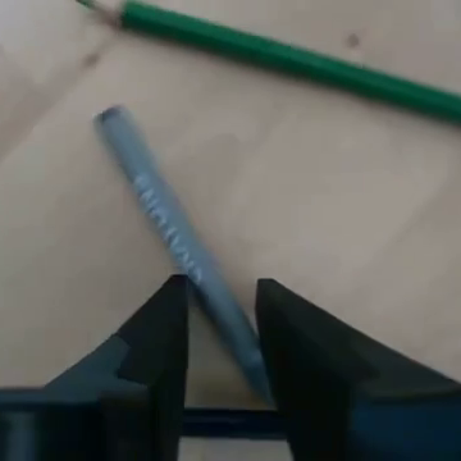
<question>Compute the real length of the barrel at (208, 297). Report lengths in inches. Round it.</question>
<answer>~3 in</answer>
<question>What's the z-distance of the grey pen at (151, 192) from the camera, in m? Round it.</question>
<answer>~0.10 m</answer>
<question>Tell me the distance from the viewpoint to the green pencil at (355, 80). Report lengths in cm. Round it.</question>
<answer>~10 cm</answer>
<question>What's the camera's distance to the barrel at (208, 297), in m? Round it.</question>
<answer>~0.10 m</answer>
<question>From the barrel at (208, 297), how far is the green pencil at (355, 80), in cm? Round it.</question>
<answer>~7 cm</answer>
